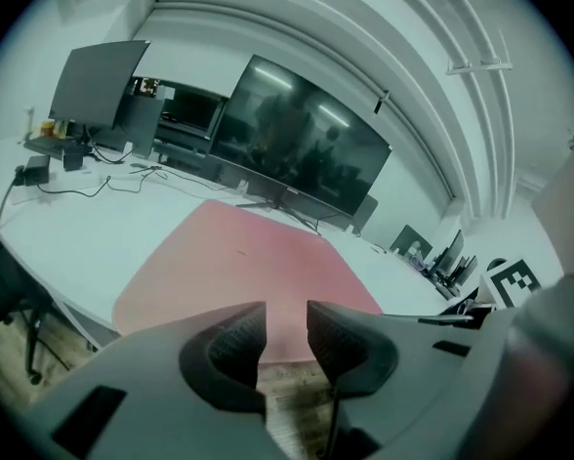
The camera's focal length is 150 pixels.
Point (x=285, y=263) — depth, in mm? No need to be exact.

It's 297 millimetres away.

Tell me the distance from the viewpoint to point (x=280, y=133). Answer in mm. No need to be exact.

Roughly 424 millimetres from the viewpoint.

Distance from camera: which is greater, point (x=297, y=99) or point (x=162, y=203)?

I think point (x=297, y=99).

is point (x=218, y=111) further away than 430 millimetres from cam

Yes

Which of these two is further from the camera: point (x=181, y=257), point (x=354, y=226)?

I'd go with point (x=354, y=226).

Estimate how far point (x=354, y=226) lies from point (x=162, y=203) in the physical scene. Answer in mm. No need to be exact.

Close to 873 millimetres.

